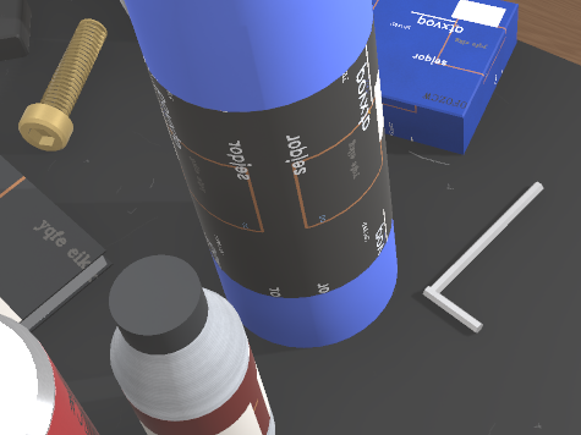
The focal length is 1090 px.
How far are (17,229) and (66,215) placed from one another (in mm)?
23

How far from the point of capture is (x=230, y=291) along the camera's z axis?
0.444m

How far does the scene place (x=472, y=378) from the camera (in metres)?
0.435

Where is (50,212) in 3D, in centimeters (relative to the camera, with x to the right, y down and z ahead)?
(-11.0, -0.3, 49.7)

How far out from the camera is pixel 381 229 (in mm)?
417

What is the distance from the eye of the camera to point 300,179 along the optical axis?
36.0 cm

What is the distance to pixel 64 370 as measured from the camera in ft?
1.512

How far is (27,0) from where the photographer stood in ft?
1.973

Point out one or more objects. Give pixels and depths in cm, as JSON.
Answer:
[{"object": "bolt", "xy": [64, 91], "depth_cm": 53.3}, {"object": "hex key", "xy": [471, 255], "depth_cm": 46.3}, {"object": "box", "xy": [438, 59], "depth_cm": 49.8}, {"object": "bottle", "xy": [190, 374], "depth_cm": 35.5}]

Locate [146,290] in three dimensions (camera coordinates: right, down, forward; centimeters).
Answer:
(-4.6, 2.3, 34.8)

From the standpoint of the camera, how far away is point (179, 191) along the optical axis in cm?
50.9

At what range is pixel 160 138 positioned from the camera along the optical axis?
0.529m
